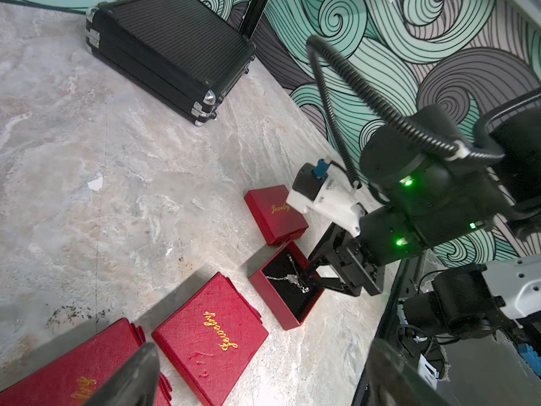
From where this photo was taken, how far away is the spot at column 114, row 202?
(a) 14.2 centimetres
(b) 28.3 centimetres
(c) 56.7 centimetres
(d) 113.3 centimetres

b

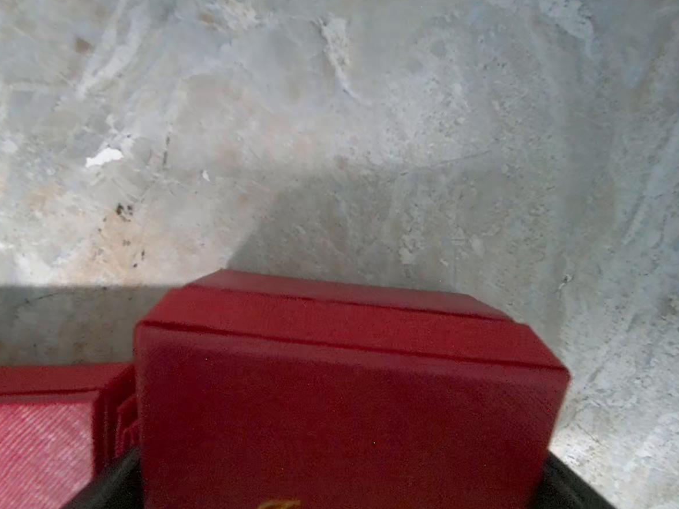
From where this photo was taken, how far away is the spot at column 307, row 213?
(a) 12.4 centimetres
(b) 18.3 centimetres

a

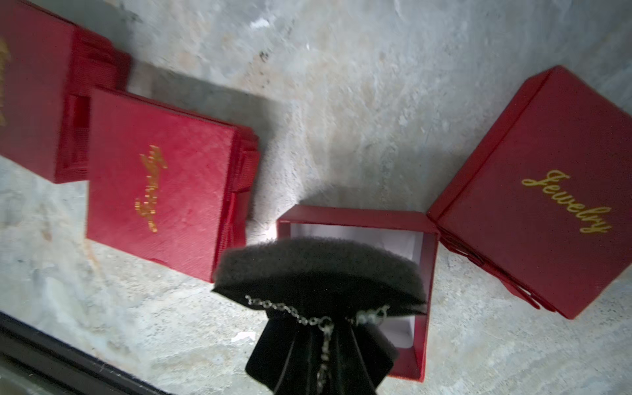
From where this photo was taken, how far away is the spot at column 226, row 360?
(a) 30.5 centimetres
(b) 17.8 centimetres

b

